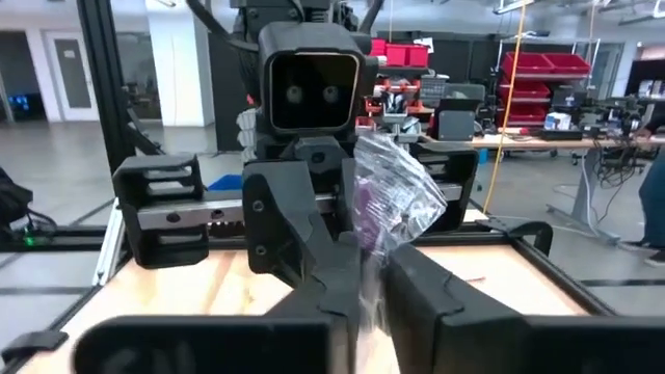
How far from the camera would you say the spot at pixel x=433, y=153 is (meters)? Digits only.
0.185
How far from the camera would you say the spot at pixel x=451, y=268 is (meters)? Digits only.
0.582
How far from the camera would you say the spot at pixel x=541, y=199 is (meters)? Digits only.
3.259
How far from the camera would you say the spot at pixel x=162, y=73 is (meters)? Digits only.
4.671
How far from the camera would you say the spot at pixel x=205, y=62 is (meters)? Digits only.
4.714
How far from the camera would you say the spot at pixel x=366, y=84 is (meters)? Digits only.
0.175
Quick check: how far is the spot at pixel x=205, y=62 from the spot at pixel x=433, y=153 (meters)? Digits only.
5.204
